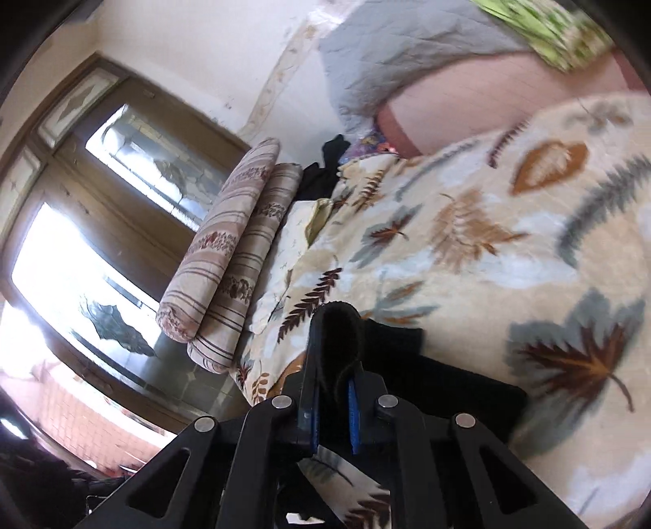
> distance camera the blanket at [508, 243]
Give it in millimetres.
About 222 mm.
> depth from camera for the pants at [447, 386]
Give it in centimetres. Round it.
About 18 cm.
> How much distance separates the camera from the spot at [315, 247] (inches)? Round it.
About 21 in.
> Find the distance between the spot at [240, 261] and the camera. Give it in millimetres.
About 657 mm.
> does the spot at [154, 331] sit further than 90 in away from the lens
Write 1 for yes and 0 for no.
0
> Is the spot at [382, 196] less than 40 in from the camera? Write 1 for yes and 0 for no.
1
